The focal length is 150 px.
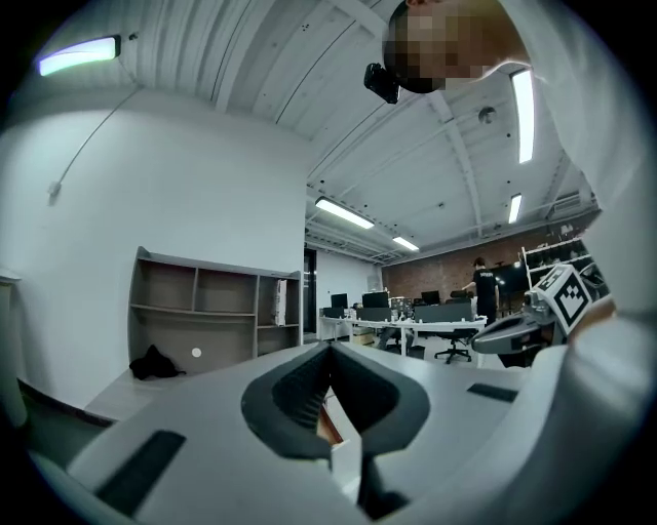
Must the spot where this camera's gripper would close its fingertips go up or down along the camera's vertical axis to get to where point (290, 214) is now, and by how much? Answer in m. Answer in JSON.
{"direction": "up", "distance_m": 0.435}

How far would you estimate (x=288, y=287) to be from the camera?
1.013 metres

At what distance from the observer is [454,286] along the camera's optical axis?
161.53 inches

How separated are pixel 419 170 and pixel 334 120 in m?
1.480

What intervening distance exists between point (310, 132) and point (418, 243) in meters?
4.627

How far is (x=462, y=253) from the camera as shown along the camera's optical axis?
13.256 feet

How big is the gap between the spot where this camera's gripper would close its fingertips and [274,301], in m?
0.851

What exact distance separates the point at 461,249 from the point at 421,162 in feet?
12.760

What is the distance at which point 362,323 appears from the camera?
3.007m

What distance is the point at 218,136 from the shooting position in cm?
86.5

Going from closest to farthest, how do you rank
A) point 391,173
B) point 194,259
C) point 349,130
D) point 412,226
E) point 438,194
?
point 194,259 < point 349,130 < point 391,173 < point 438,194 < point 412,226

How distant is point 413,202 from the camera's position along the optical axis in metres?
2.726

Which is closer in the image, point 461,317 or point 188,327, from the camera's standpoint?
point 188,327

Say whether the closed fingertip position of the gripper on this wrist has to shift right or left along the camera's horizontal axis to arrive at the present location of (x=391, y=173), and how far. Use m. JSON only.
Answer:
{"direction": "right", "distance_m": 0.983}

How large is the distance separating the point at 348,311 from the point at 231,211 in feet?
10.810

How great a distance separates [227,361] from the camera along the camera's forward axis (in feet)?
2.236

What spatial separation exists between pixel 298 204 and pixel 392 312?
2.387 meters

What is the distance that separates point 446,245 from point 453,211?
213.9 cm

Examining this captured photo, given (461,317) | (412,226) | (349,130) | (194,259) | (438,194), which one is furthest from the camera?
(412,226)

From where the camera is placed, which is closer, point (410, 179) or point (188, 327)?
point (188, 327)

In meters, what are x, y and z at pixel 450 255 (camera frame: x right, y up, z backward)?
(4.064, 0.256, -4.323)

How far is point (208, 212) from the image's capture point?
0.783 m

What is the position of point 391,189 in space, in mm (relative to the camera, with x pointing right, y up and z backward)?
(1119, 1294, -2418)

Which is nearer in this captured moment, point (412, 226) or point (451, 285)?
point (412, 226)

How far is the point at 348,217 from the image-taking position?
246.5 cm

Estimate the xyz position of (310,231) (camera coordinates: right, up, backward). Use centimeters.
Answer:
(-40.9, 80.1, -375.6)

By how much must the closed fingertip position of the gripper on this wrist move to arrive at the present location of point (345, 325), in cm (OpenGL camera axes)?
(58.0, -194.2, -462.9)
